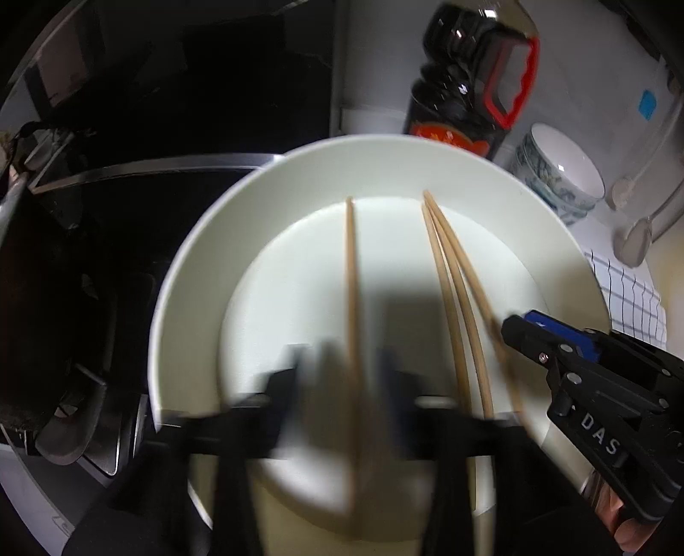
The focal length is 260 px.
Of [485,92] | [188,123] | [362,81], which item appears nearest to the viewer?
[485,92]

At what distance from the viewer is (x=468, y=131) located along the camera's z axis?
0.169m

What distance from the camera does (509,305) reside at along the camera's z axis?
178 mm

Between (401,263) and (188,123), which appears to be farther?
(188,123)

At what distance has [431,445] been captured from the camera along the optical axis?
0.067m

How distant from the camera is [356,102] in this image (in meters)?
0.260

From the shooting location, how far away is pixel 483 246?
198 mm

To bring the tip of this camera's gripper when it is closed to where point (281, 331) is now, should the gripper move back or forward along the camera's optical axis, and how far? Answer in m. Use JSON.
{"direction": "forward", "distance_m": 0.030}

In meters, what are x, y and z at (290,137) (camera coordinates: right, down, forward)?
(-0.052, -0.149, 0.230)

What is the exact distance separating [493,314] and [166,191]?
35.0 cm

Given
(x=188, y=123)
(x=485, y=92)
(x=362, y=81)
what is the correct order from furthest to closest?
1. (x=362, y=81)
2. (x=188, y=123)
3. (x=485, y=92)

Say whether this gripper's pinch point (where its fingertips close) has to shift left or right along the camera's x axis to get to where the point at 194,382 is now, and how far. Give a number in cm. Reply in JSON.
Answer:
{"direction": "left", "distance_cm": 8.0}

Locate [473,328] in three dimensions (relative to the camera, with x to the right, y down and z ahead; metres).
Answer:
(0.091, 0.029, 0.165)

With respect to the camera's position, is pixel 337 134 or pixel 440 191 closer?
pixel 440 191

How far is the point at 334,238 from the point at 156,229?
190mm

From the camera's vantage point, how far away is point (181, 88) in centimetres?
17.0

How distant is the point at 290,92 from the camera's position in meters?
0.185

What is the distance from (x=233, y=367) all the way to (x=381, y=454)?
10.5 centimetres

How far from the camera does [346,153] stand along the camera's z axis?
167 millimetres

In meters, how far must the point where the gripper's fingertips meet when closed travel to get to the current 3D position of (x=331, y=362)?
0.028

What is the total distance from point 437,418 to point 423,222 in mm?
166

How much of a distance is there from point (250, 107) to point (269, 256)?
6.15 inches

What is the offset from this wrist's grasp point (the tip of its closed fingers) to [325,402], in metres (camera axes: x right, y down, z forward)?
(-0.009, 0.034, 0.014)

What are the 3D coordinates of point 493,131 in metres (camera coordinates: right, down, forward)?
(0.129, -0.132, 0.168)

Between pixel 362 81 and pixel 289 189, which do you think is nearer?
pixel 289 189

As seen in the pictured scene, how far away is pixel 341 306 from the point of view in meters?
0.171

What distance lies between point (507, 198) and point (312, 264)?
164 millimetres
